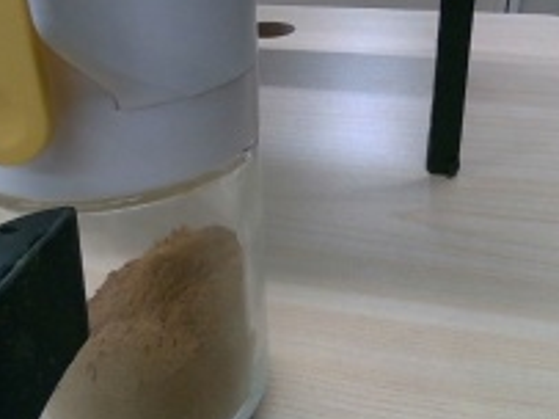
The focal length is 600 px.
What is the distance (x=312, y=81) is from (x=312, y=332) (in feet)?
0.653

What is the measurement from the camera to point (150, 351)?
104mm

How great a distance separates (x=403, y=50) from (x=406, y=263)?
22.1 cm

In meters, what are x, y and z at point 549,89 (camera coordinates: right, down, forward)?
(0.141, -0.063, 0.309)

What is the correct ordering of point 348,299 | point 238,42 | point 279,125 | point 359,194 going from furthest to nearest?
point 279,125, point 359,194, point 348,299, point 238,42

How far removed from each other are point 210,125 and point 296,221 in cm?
12.7

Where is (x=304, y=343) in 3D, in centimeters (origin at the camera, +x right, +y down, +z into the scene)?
(0.7, 3.5, 16.0)

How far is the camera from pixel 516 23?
1.380 feet

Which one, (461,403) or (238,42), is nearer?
(238,42)

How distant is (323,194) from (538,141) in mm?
103

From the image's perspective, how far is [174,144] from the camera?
8.2 centimetres

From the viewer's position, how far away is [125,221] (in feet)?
0.286

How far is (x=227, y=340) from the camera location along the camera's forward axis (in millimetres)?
113

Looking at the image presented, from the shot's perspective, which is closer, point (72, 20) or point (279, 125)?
point (72, 20)

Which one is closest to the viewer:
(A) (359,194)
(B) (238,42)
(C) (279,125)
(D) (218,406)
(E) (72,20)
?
(E) (72,20)

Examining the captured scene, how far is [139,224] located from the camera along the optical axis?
8.8cm

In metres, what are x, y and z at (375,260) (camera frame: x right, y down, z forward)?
(0.030, 0.016, 0.189)

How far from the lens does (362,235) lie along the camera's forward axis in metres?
0.201

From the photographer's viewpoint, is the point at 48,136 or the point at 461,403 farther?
the point at 461,403

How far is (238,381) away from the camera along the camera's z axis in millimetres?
122

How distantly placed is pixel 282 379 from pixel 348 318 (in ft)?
0.093

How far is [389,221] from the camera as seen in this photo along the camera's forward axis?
20.8 cm
